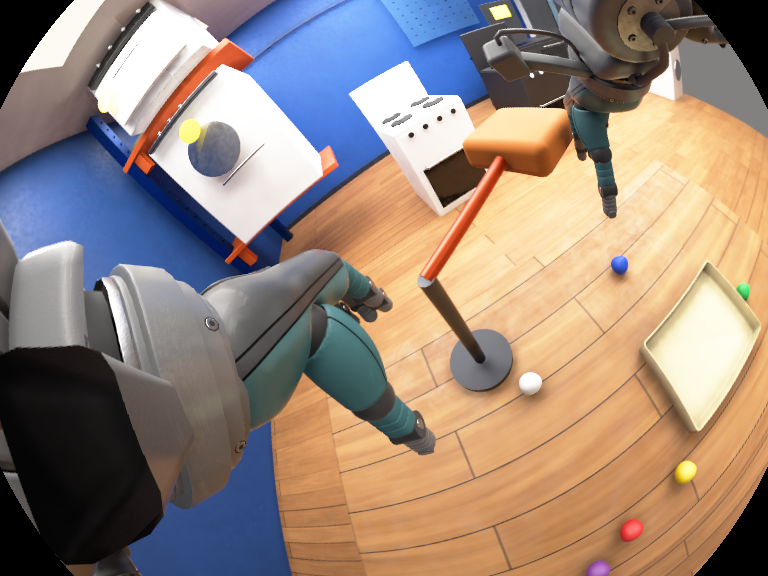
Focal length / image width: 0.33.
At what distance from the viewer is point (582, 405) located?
303 mm

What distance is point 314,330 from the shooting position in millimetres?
85

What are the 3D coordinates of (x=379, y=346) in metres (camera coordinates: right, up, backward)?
(-0.031, -0.400, -1.713)

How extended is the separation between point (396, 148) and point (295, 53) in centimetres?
262.1

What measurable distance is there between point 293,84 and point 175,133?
225.6 centimetres

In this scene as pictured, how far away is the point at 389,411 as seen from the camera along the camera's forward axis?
0.106m

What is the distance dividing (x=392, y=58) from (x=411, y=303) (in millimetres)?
3611

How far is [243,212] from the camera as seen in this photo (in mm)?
1837

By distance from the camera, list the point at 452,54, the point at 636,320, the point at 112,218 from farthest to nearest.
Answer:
the point at 452,54
the point at 112,218
the point at 636,320

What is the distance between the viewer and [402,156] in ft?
5.876

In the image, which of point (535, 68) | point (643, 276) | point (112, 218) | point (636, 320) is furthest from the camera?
point (112, 218)

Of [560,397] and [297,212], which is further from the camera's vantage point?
[297,212]

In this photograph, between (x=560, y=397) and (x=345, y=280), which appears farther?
(x=560, y=397)

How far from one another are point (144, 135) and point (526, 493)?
9.742ft

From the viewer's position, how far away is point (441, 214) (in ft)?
6.907

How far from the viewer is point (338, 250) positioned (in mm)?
2756

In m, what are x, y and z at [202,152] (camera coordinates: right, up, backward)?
(-1.322, 0.987, -1.342)

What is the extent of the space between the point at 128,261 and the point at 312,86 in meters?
3.204

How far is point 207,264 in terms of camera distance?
2174 mm

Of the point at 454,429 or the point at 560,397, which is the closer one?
the point at 560,397

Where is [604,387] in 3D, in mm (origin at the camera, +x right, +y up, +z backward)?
(373, -168, -293)

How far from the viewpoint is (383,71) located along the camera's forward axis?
2813mm

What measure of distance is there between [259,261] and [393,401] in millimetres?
3447
